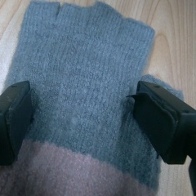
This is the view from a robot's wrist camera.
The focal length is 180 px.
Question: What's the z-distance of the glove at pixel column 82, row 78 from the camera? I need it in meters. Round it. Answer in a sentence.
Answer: From the lens, the glove at pixel column 82, row 78 is about 0.09 meters away.

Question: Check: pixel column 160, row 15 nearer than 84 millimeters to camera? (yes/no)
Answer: no

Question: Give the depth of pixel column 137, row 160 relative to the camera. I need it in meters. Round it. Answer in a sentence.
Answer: Pixel column 137, row 160 appears at a camera distance of 0.10 meters.

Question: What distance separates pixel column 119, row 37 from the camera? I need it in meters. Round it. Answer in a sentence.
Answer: Pixel column 119, row 37 appears at a camera distance of 0.12 meters.

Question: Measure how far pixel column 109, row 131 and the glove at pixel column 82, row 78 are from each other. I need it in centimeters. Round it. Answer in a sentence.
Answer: In the real scene, pixel column 109, row 131 and the glove at pixel column 82, row 78 are separated by 3 centimeters, point to point.

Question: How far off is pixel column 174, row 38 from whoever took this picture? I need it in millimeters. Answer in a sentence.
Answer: The camera sees pixel column 174, row 38 at a depth of 146 millimeters.

